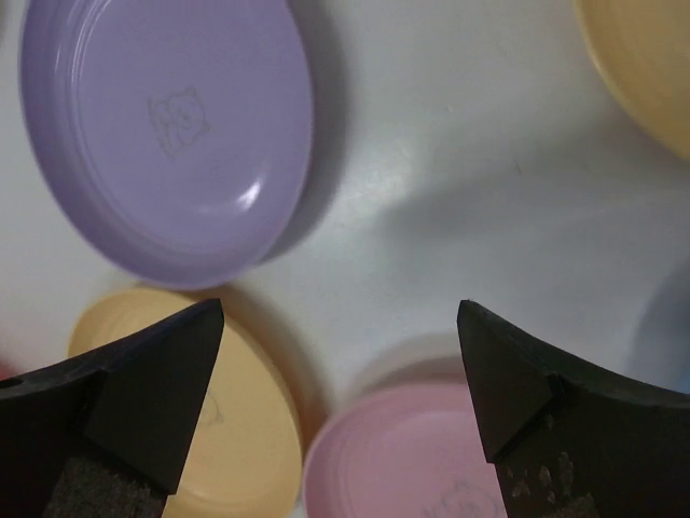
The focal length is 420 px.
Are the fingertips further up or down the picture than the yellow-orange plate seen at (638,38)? down
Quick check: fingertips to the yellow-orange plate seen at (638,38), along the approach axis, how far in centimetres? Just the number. 9.3
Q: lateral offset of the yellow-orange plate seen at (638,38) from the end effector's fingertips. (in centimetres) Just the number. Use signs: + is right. 11.8
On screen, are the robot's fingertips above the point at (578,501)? yes
